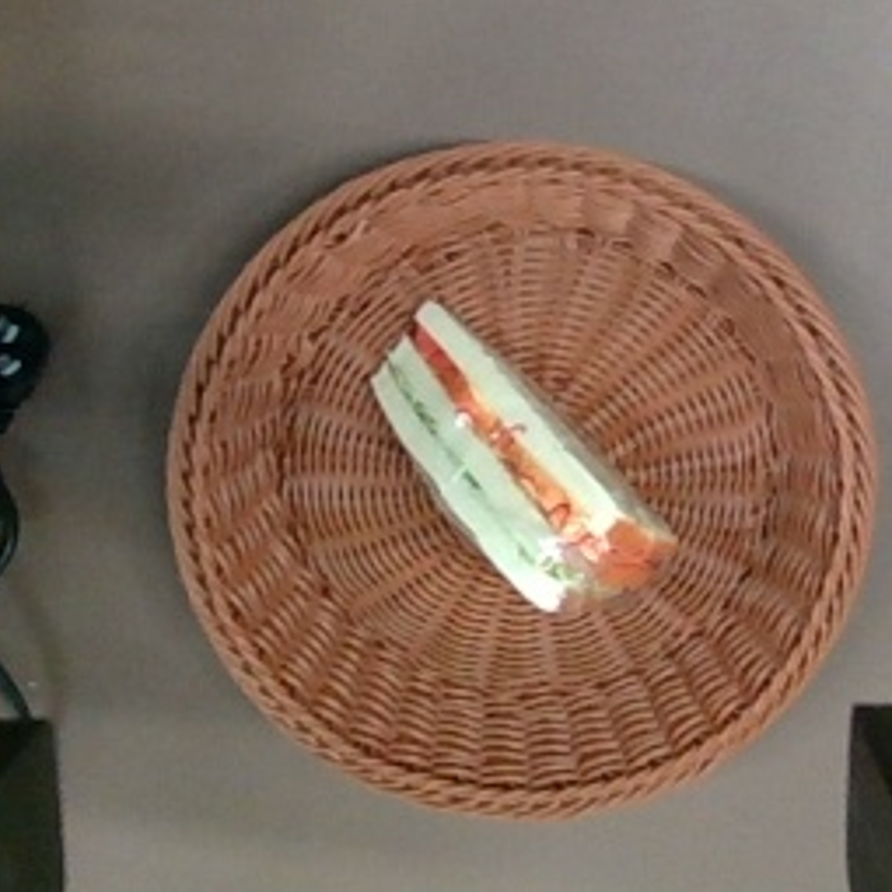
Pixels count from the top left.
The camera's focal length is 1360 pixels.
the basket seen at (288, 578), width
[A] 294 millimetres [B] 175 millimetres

A

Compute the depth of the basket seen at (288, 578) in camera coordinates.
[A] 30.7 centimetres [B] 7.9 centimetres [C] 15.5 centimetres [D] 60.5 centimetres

D

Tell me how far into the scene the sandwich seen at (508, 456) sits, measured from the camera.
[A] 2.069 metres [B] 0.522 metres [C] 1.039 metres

B

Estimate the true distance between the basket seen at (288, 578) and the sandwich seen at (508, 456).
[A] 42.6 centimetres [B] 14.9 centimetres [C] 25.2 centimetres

B

